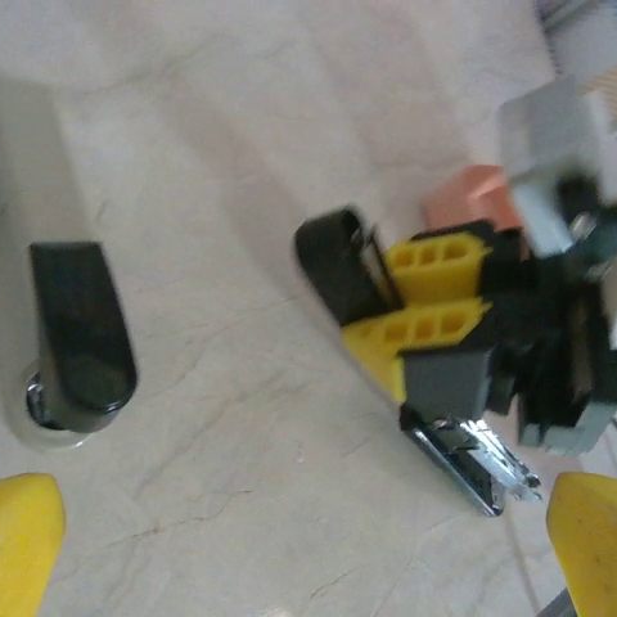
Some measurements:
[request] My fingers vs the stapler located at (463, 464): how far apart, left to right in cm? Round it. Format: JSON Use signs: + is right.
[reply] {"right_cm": 10}
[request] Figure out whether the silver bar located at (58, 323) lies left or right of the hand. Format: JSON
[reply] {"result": "left"}
